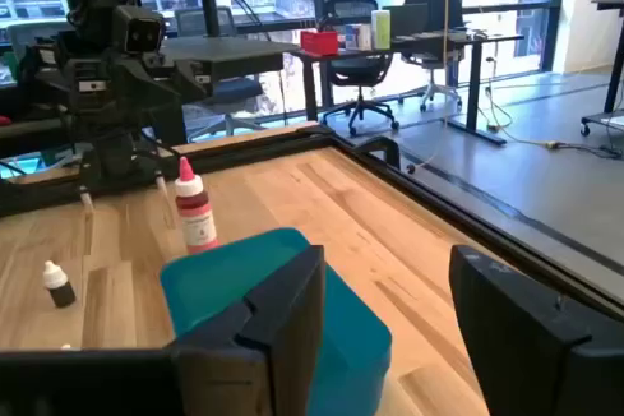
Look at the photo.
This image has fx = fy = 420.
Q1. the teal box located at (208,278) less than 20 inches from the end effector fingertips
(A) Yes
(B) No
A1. (A) Yes

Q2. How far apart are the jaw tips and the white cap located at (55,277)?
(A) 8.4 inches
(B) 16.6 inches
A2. (B) 16.6 inches

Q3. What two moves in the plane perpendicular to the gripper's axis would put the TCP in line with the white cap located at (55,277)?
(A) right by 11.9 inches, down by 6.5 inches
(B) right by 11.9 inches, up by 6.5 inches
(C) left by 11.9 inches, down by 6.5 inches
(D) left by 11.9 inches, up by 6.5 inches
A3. (C) left by 11.9 inches, down by 6.5 inches

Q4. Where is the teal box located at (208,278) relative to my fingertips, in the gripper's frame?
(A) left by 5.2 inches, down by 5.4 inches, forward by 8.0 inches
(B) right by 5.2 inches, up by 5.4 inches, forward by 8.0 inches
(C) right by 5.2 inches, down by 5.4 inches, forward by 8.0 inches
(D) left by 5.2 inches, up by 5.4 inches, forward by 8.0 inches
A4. (A) left by 5.2 inches, down by 5.4 inches, forward by 8.0 inches

